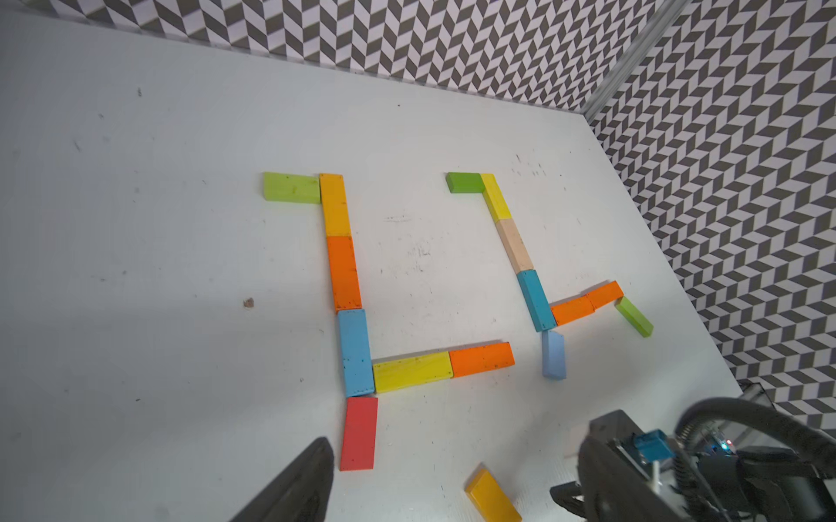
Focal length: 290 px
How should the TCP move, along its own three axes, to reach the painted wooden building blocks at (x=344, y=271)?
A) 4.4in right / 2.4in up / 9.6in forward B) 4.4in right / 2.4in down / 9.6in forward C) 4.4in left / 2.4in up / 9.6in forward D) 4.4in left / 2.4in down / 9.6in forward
D
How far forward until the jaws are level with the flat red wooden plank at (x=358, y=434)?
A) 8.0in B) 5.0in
B
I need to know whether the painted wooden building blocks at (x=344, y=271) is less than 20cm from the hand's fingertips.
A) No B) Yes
A
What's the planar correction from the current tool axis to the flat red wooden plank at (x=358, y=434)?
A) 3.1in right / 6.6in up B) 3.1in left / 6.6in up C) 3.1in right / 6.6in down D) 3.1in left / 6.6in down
D
